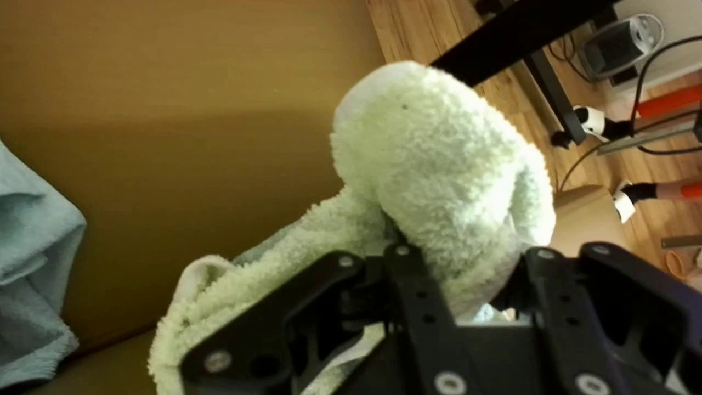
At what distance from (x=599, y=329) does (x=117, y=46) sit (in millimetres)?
497

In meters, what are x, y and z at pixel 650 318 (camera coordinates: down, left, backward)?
(0.031, -0.077, -0.105)

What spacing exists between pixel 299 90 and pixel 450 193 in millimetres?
418

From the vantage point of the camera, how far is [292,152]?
0.485 metres

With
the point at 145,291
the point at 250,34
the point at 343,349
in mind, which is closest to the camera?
the point at 343,349

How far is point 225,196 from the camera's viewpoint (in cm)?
44.0

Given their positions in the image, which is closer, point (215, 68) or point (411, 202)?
point (411, 202)

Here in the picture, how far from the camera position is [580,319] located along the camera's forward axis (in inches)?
3.52

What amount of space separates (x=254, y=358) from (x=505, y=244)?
8.6 centimetres

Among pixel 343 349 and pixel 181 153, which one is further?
pixel 181 153

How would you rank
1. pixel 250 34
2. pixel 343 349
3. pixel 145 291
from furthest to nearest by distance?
pixel 250 34, pixel 145 291, pixel 343 349

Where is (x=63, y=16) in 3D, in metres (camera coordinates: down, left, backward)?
(-0.188, 0.299, -0.416)

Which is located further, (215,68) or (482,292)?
(215,68)

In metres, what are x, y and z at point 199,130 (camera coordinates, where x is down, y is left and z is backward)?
(-0.075, 0.170, -0.445)

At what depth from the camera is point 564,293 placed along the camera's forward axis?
9.9 cm

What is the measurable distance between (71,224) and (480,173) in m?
0.369

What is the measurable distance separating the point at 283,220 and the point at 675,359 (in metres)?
0.395

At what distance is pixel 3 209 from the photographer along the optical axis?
31.3 cm

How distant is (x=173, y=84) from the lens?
1.460 feet

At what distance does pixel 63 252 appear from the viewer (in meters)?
0.348

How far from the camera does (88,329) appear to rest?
36.6 centimetres

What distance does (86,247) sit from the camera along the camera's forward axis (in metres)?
0.378
